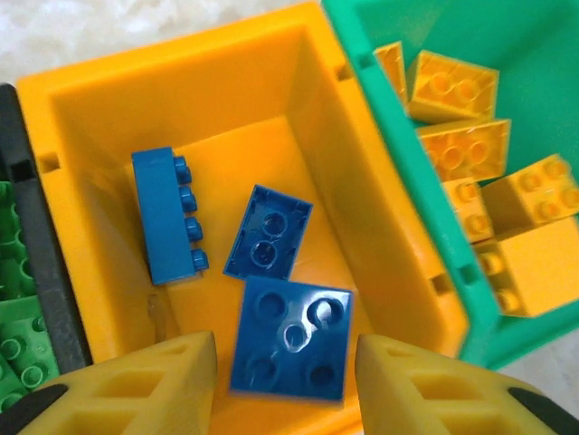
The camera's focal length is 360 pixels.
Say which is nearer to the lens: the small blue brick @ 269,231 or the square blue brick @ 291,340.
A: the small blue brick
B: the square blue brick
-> B
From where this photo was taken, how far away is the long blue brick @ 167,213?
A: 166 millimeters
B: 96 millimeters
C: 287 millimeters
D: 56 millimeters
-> A
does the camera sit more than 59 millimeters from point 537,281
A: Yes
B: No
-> A
